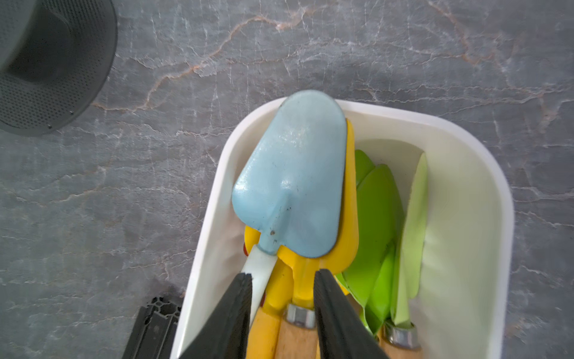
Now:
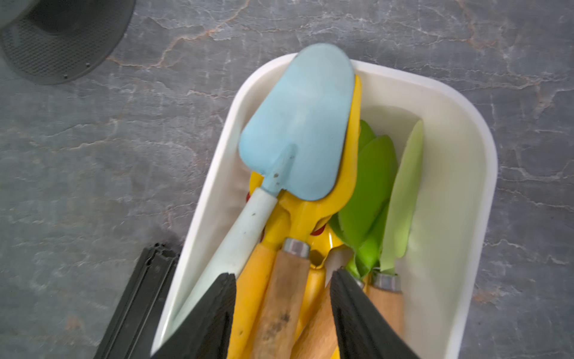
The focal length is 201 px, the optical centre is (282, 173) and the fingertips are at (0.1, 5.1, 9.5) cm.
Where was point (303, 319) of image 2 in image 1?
out of view
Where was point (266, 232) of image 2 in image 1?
[267, 293]
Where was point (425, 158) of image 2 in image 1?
[431, 189]
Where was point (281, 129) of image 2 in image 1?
[274, 180]
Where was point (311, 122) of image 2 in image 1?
[305, 172]
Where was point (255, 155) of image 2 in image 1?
[250, 208]
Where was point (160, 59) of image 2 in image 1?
[146, 100]
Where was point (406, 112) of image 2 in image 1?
[406, 144]
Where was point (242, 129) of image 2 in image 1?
[234, 183]
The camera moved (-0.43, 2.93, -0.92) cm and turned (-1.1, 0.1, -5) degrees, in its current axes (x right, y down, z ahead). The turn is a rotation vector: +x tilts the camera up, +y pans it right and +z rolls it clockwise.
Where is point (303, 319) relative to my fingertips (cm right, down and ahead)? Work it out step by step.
Match in image 1: out of view, so can't triangulate
Depth: about 13.6 cm
Right of the camera: about 1.4 cm
Down from the camera: about 9.2 cm
From the fingertips = (right, down, depth) - fingertips = (1.4, 9.2, 13.6) - (0.1, 5.1, 9.5) = (1.3, 4.1, 4.1) cm
Between the fingers? no
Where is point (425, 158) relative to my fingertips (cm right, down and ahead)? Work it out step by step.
Match in image 1: (431, 189)
Lens distortion: small
Without the rotation = (431, 189) rotated by (1.1, -0.1, 5) degrees = (428, 198)
Parallax in y = 198 - 158 = 40 px
Pixels from centre = 198 - 173 = 25 px
Depth = (focal length * move down - pixels from centre * move ahead) / parallax = (201 * 2.93 - 25 * (-0.92)) / 40 = (588.93 - (-23)) / 40 = 611.93 / 40 = 15.3 cm
Right of the camera = (x - centre x) * depth / focal length = (425 - 282) * 15.3 / 201 = 10.9 cm
Down from the camera = (y - centre y) * depth / focal length = (158 - 173) * 15.3 / 201 = -1.1 cm
From the fingertips = (right, down, depth) - fingertips = (10.9, -1.1, 15.3) - (0.1, 5.1, 9.5) = (10.8, -6.2, 5.8) cm
Between the fingers? no
